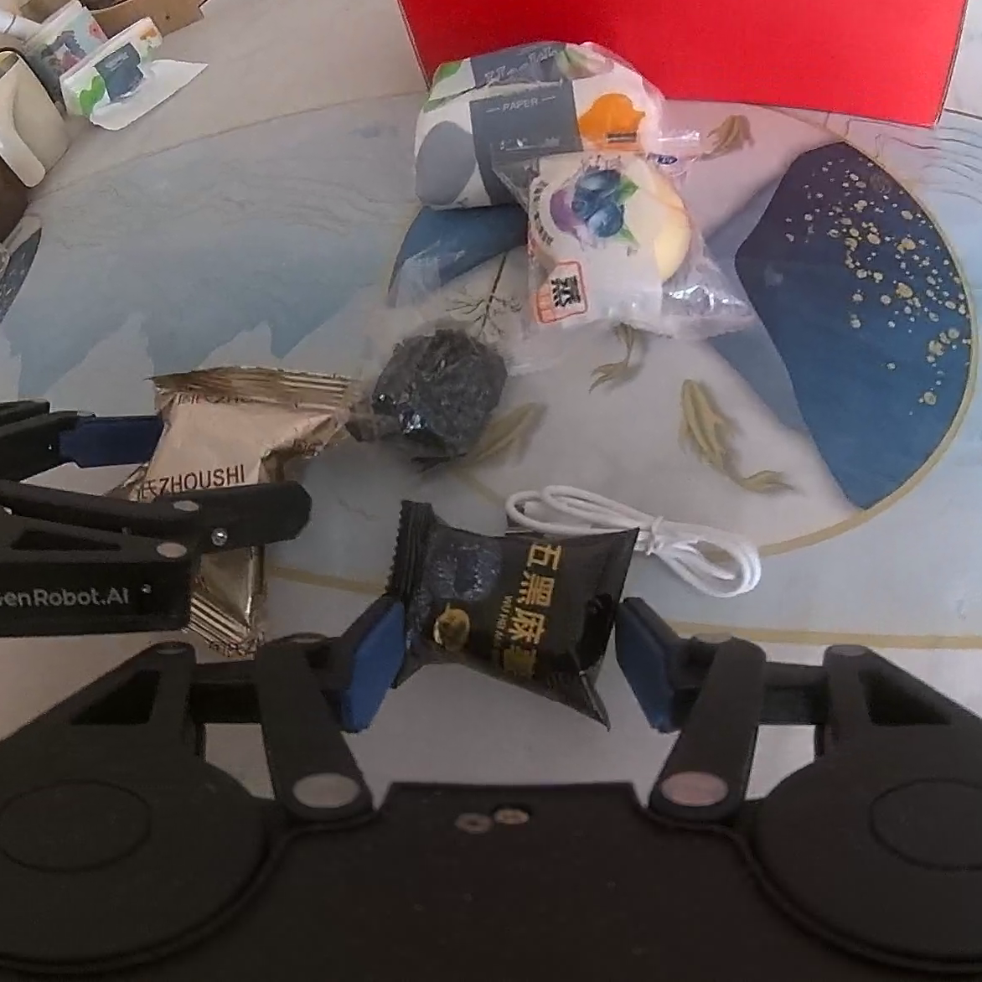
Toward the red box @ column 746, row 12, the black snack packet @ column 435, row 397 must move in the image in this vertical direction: up.
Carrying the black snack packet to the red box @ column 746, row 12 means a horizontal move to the right in the frame.
